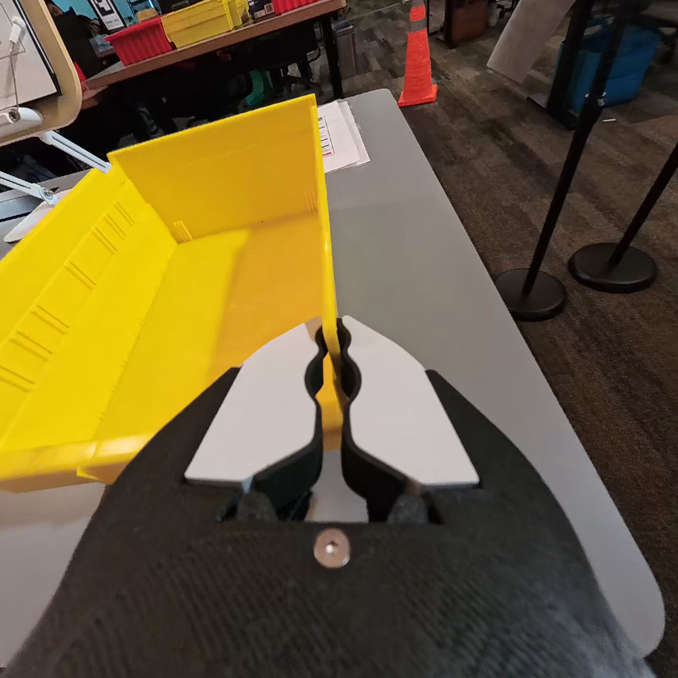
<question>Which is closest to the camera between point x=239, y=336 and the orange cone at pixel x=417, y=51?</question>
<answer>Point x=239, y=336 is closer to the camera.</answer>
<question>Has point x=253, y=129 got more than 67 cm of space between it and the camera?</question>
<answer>No</answer>
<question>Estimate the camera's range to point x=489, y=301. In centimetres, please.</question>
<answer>Depth: 22.5 cm.</answer>
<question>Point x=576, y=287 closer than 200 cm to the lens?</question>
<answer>Yes</answer>
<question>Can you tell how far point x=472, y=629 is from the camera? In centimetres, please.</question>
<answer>Approximately 4.3 cm.</answer>
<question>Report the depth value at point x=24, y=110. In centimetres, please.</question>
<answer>The depth is 34.9 cm.</answer>
